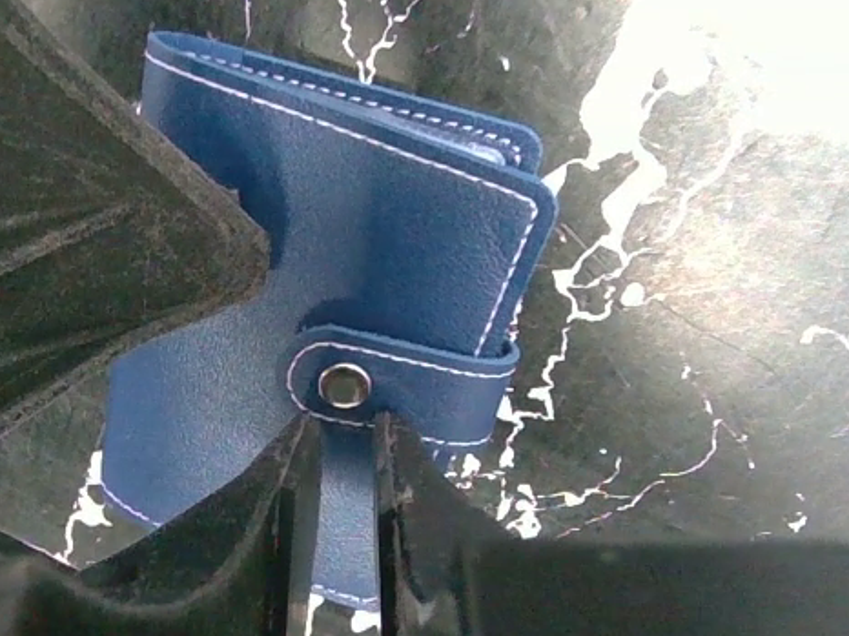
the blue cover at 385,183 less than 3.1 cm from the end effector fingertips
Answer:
no
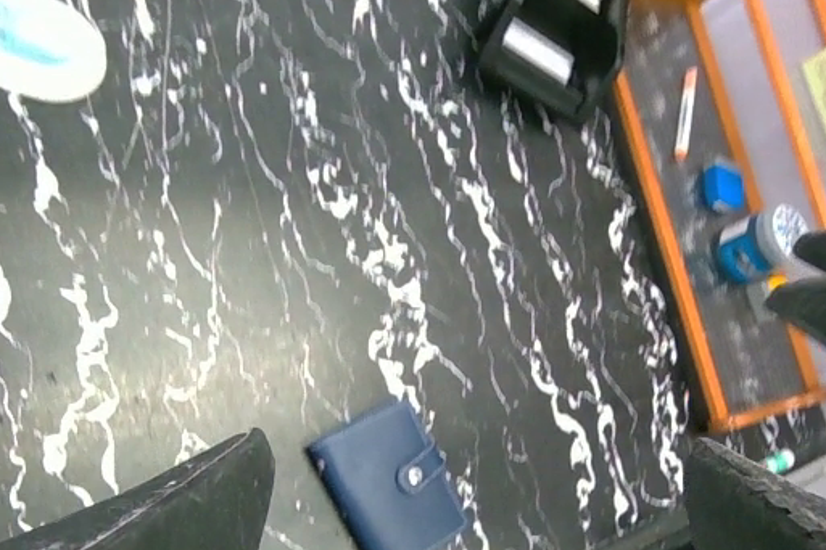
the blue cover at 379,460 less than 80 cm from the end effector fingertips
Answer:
yes
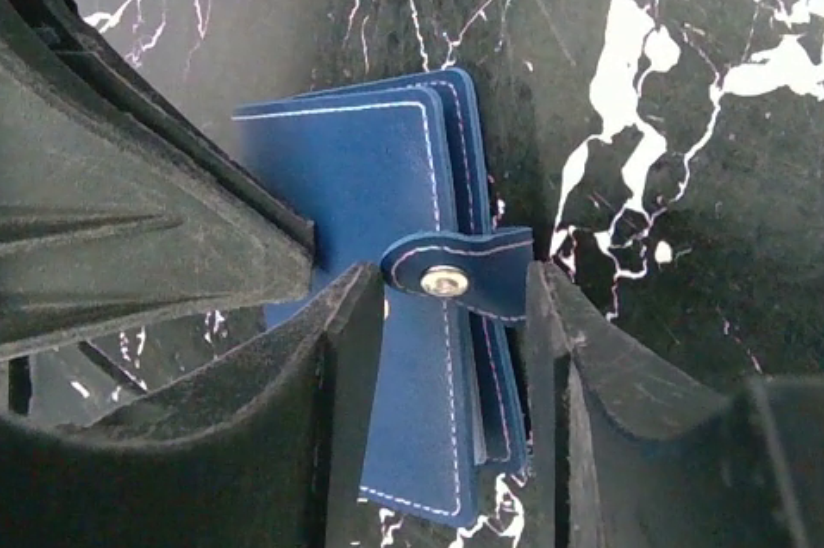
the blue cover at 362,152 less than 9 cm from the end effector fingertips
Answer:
yes
